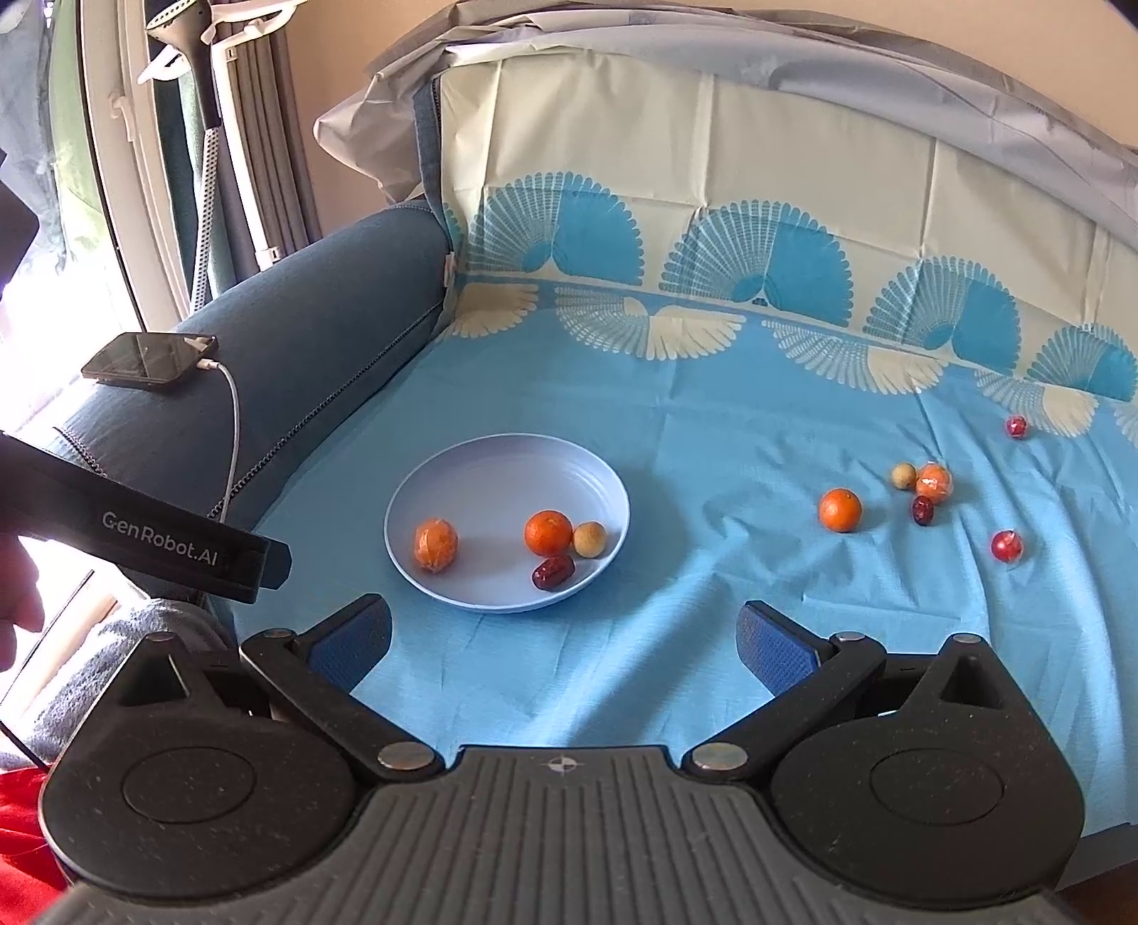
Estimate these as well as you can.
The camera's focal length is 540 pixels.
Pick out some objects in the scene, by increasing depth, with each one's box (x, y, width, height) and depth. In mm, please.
- red wrapped candy: [991, 530, 32, 34]; 353 mm
- black smartphone: [82, 333, 136, 56]; 371 mm
- dark red date: [532, 554, 43, 37]; 379 mm
- wrapped orange snack: [413, 518, 46, 56]; 388 mm
- orange tangerine: [523, 510, 50, 48]; 398 mm
- tan round nut: [573, 522, 34, 37]; 399 mm
- orange tangerine: [818, 488, 45, 45]; 404 mm
- dark red date: [912, 496, 23, 31]; 406 mm
- tan round nut: [890, 462, 27, 28]; 440 mm
- white round plate: [384, 434, 245, 179]; 465 mm
- gray curtain: [228, 26, 92, 232]; 701 mm

